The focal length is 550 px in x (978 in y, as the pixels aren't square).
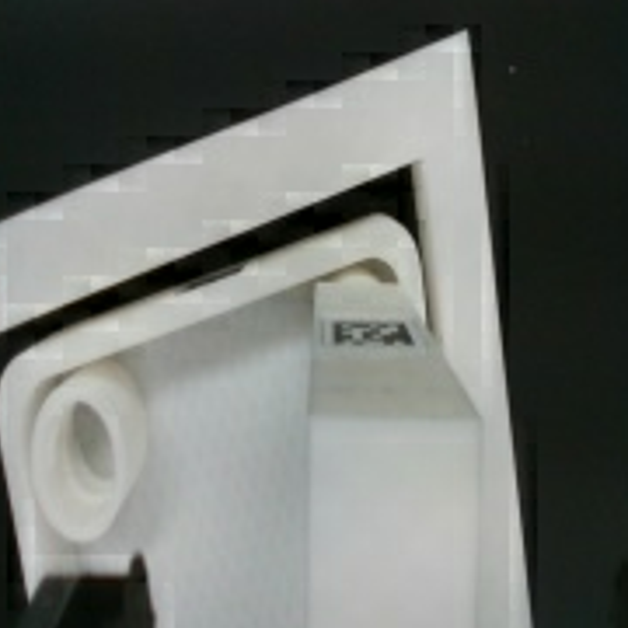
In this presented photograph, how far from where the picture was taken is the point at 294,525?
0.23m

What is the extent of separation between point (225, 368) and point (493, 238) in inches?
4.40

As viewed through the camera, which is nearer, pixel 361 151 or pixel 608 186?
pixel 361 151

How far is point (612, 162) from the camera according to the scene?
21.5 cm

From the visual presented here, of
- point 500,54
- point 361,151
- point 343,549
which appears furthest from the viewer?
point 500,54

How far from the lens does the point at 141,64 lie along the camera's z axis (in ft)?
0.71

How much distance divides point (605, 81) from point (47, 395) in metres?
0.22

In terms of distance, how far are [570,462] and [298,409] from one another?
0.11 meters

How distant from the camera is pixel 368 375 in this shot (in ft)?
0.38

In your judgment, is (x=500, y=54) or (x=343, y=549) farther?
(x=500, y=54)

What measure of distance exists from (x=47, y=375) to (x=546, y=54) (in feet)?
0.65

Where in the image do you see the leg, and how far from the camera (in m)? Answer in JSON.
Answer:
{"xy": [399, 465], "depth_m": 0.097}

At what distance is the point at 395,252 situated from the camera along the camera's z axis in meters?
0.19

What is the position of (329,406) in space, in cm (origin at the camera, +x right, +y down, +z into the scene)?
(0.3, 1.0, 10.2)

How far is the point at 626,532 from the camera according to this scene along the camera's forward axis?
22.7 cm

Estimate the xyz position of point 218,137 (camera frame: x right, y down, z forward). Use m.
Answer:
(-0.033, -0.034, 0.193)

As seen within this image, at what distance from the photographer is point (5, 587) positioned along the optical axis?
0.23 meters

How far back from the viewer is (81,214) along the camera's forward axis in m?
0.20
